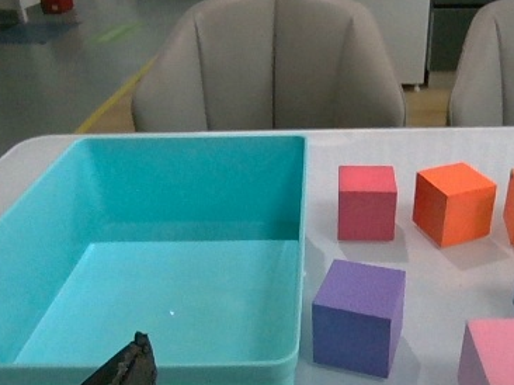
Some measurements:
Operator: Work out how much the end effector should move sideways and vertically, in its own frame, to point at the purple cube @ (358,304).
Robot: 2.2 cm right and 18.8 cm down
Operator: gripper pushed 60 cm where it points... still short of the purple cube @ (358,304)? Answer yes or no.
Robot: no
